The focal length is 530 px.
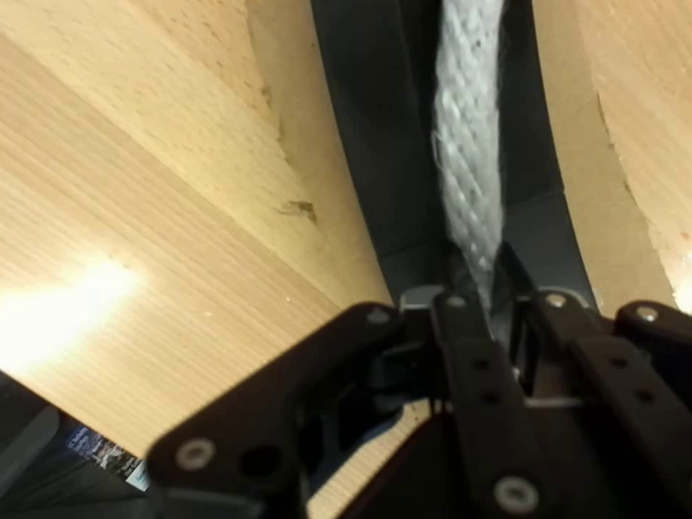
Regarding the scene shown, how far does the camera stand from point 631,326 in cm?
11.3

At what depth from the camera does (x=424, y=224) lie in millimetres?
160

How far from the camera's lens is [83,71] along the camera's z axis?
0.733 ft

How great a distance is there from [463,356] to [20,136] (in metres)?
0.216

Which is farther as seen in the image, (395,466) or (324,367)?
(324,367)

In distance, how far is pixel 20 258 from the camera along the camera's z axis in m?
0.245

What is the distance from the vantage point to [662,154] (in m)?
0.233

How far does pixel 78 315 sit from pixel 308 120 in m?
0.155

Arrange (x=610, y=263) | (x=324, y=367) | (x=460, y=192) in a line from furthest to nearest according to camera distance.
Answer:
(x=610, y=263) → (x=460, y=192) → (x=324, y=367)

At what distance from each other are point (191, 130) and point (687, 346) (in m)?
0.198

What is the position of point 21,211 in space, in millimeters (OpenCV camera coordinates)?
(-138, -20, 239)

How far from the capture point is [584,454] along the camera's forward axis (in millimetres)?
81

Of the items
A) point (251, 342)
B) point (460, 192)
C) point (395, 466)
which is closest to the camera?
point (395, 466)

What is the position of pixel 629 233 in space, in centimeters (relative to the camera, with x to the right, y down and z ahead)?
(10.2, -0.9, 18.3)

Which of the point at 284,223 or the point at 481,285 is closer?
the point at 481,285

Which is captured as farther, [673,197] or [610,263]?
[673,197]

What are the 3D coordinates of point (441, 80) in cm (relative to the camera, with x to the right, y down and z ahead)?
(2.6, -4.8, 14.1)

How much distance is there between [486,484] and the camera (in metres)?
0.067

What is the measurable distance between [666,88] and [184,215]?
221 mm

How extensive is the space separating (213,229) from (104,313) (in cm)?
6.4

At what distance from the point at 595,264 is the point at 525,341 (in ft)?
0.230

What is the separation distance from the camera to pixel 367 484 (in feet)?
0.261

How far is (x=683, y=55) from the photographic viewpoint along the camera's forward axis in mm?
221
